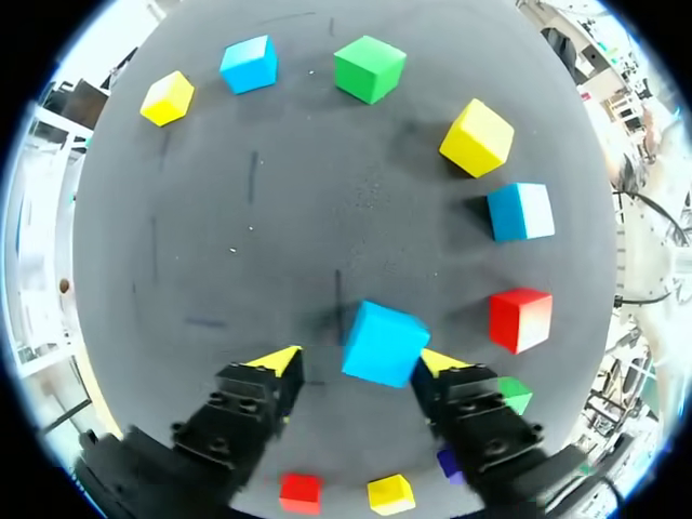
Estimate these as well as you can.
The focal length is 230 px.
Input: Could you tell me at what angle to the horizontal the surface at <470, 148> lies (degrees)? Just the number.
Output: 88
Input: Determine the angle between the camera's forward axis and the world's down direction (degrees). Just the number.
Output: 1
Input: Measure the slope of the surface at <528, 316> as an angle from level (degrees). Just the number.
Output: 1
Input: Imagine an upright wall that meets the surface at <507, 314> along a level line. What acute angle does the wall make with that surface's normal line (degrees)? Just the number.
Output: 90
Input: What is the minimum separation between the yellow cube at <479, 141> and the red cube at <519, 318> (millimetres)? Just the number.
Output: 70
